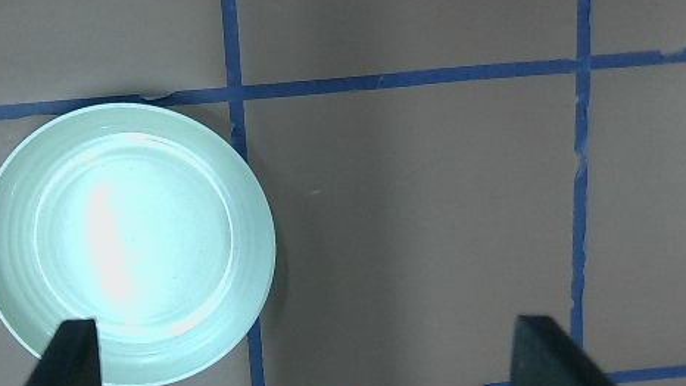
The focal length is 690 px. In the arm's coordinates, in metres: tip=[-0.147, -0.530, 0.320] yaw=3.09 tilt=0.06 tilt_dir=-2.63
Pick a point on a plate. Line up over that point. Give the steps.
Plate: at (127, 218)
Spot straight below the gripper: (258, 144)
Error right in the image ≈ -0.092 m
Error up in the image ≈ -0.050 m
Image right, in the arm's axes = (cos(yaw), sin(yaw)) = (cos(3.09), sin(3.09)) = (-0.999, 0.052)
Image up, in the arm's axes = (-sin(yaw), cos(yaw)) = (-0.052, -0.999)
Move = error right × image right + error up × image up = -0.092 × (-0.999, 0.052) + (-0.050) × (-0.052, -0.999) = (0.095, 0.045) m
New position = tip + move = (-0.147, -0.530) + (0.095, 0.045) = (-0.052, -0.485) m
Length of the move = √(0.095² + 0.045²) = 0.105 m
Lined up to begin with (within 0.02 m)? 0.105 ≥ 0.02, so no
